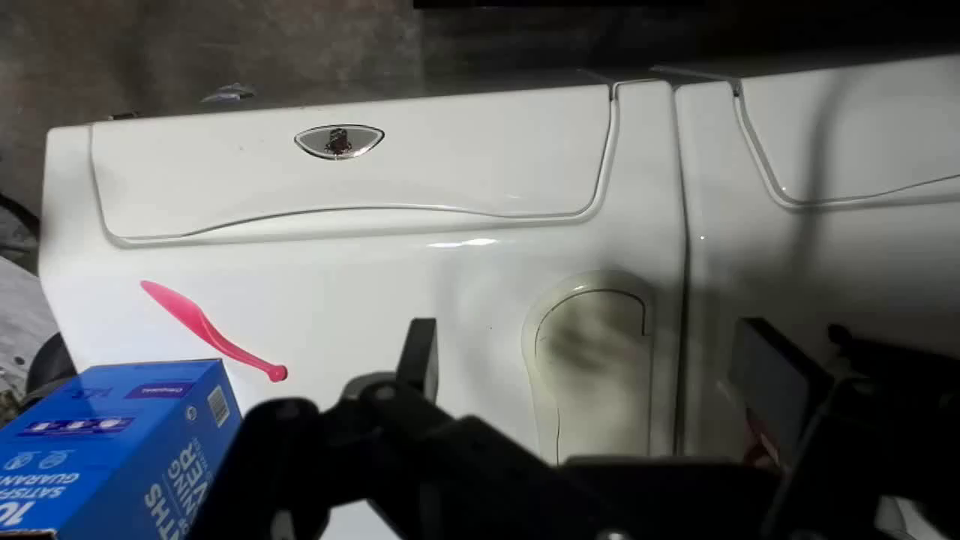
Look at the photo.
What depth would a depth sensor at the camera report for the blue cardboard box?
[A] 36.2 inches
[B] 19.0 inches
[B]

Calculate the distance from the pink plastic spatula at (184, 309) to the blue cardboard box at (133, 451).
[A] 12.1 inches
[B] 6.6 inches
[B]

